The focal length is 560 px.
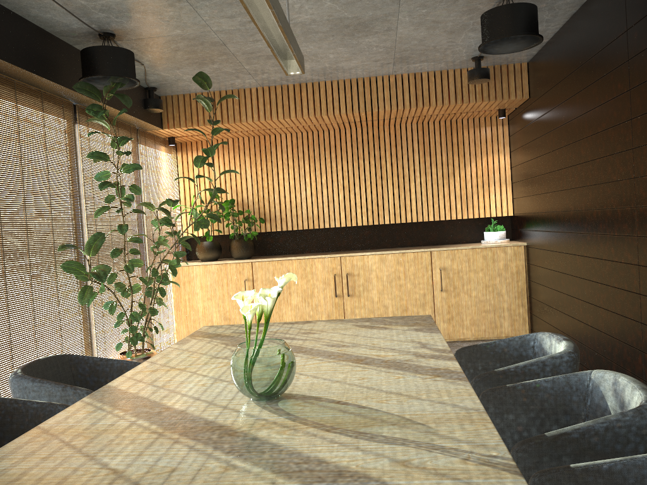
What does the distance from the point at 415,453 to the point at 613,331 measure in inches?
146

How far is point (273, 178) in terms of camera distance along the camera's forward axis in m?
8.52

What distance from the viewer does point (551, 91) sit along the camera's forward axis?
6.01 metres

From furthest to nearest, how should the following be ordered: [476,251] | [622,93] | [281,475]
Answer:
[476,251]
[622,93]
[281,475]

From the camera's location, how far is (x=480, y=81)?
255 inches

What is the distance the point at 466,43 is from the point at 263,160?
138 inches

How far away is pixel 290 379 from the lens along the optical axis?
2.44m

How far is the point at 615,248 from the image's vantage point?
4.62 meters

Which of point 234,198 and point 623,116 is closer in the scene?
point 623,116

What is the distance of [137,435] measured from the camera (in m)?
2.12

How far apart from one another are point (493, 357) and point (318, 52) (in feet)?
12.3

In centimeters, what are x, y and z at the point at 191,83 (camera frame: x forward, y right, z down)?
(677, -159, -192)

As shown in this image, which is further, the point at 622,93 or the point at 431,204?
the point at 431,204

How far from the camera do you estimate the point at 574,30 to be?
5.24 metres

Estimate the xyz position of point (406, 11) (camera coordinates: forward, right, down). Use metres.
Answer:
(4.90, 0.73, -2.02)

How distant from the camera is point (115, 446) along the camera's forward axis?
6.63 feet

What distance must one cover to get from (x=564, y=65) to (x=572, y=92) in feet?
1.15

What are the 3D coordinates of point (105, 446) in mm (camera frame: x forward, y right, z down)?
(2036, -793, 740)

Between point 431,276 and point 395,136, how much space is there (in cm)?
222

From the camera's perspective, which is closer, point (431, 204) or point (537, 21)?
point (537, 21)

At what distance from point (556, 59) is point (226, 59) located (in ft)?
11.3

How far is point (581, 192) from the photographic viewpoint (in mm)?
5311

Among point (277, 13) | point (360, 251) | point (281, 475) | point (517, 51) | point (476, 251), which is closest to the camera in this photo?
point (281, 475)
